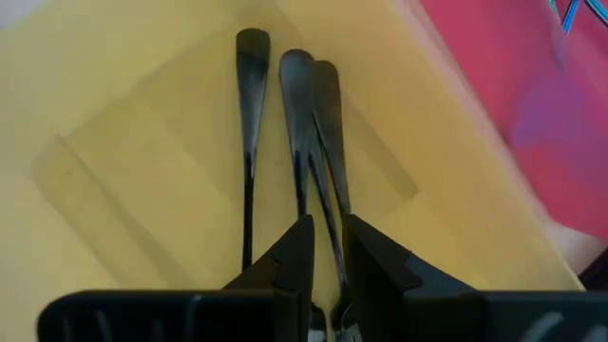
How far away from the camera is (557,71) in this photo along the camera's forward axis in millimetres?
195

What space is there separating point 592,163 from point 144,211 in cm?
27.7

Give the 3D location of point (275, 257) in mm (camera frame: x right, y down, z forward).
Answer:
(-6, 20, 71)

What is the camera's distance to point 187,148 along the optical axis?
170mm

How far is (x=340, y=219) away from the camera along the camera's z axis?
0.179 metres

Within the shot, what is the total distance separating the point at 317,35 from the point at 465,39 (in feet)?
0.301

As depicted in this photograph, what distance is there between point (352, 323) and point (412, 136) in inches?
4.52

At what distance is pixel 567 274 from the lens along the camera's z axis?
0.198 metres

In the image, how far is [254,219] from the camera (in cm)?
17.4

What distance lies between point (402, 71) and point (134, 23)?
154mm

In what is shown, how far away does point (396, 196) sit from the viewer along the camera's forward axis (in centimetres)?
18.4

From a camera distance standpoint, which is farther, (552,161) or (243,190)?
(552,161)

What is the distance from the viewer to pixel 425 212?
18.6 cm

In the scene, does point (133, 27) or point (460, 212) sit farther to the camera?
point (460, 212)

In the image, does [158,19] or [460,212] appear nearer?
[158,19]

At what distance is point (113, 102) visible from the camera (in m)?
0.165

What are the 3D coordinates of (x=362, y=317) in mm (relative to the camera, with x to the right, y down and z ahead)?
(16, 39, 82)

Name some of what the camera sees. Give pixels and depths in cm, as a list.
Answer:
- dark grey fork [300,123]: 17.4 cm
